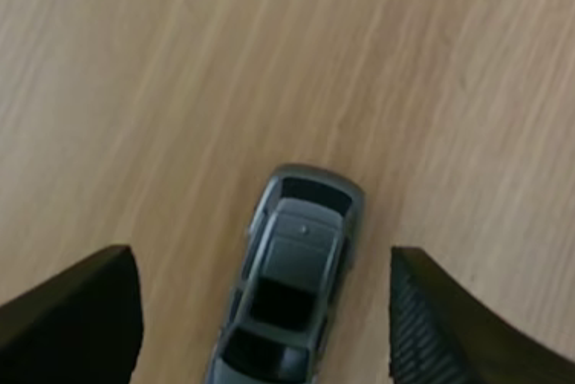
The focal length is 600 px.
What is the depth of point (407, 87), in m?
0.17
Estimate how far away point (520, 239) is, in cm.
16.6
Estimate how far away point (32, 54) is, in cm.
15.9
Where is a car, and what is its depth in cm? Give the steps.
Location: (260, 377)
Edges: (233, 291), (332, 320)
Size in pixels = √((332 − 233)² + (320 − 291)²) = 103 px
Actual size ≈ 2.5 cm
Depth = focal length × actual size / size in pixels = 600 × 2.5 / 103 = 14.6 cm
